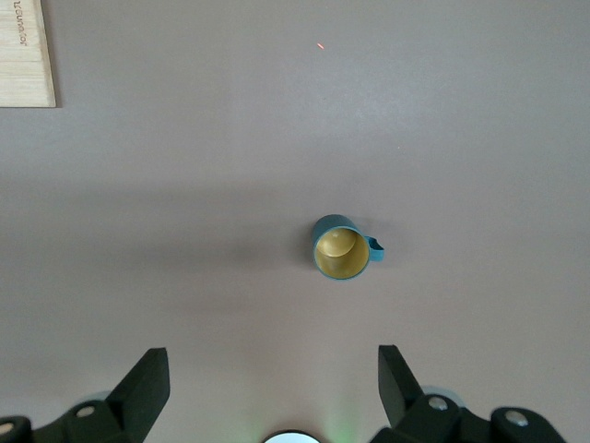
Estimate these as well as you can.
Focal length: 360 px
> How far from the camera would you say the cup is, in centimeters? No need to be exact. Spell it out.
sixty centimetres
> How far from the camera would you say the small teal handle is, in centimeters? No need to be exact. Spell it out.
fifty-two centimetres
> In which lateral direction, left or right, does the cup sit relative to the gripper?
right
